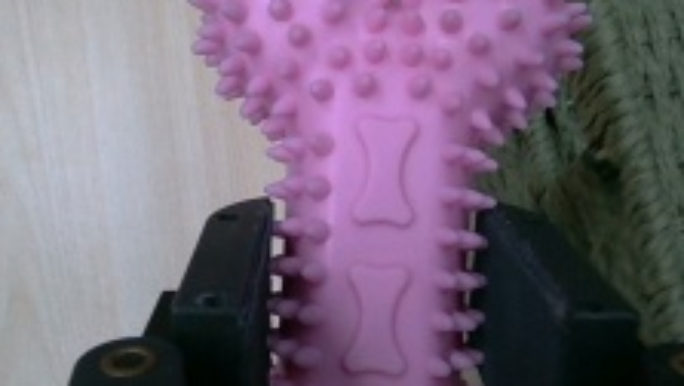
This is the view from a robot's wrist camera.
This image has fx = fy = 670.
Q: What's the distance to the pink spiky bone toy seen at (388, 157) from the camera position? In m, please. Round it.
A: Depth: 0.08 m.
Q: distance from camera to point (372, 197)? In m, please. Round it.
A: The depth is 0.08 m.
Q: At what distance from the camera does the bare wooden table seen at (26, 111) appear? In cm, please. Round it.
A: Roughly 26 cm.
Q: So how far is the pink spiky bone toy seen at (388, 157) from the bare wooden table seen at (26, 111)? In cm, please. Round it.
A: 22 cm
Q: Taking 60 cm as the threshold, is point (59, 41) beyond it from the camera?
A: nope
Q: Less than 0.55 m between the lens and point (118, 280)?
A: yep
